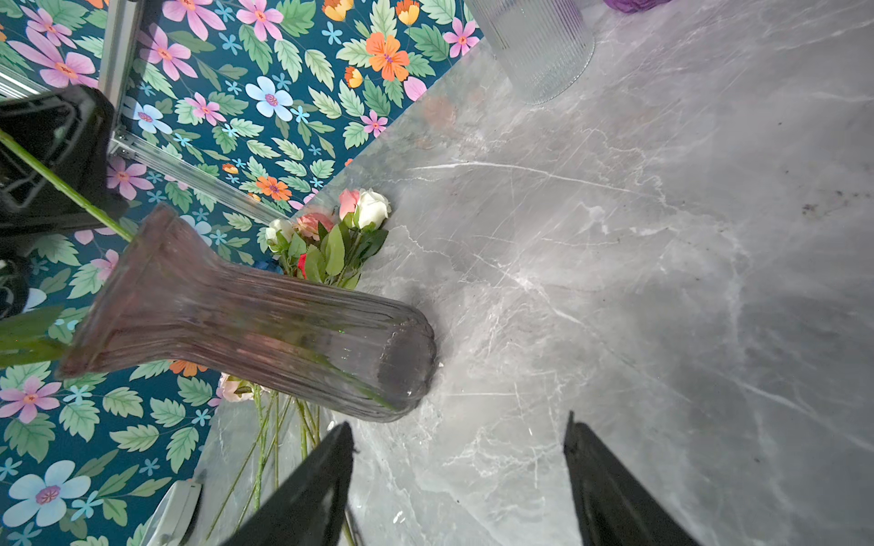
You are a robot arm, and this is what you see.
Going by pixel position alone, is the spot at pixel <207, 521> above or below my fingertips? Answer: below
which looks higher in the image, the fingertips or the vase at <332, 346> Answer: the vase at <332, 346>
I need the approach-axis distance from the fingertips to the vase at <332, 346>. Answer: 0.117 metres
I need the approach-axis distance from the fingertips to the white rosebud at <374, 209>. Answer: 0.357 metres
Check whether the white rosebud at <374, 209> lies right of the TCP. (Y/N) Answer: N
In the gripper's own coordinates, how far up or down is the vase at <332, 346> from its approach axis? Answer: down 0.066 metres
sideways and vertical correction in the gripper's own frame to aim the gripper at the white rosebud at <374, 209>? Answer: left 0.111 metres and down 0.042 metres
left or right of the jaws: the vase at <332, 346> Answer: left
